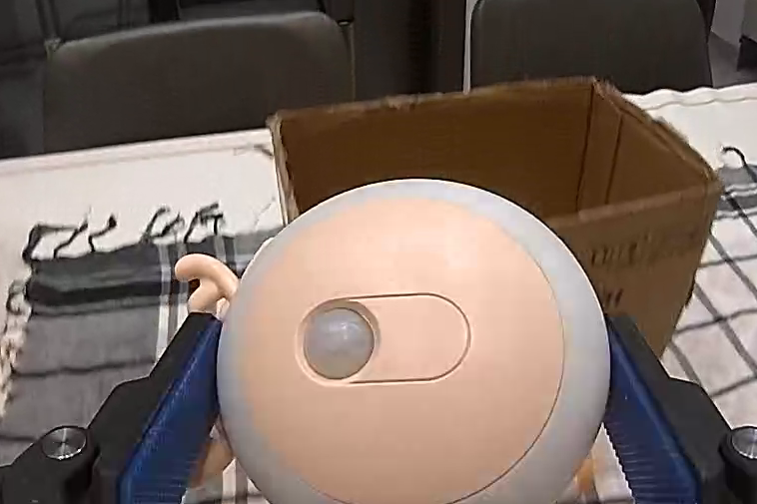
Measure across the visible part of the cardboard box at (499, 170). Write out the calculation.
True size ≈ 24.2 cm
Opposite edges: (322, 107), (705, 243)
Size in the image = √((705 − 322)² + (243 − 107)²) = 406 px
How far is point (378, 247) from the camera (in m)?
0.10
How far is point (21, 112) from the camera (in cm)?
151.8
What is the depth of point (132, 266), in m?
0.48
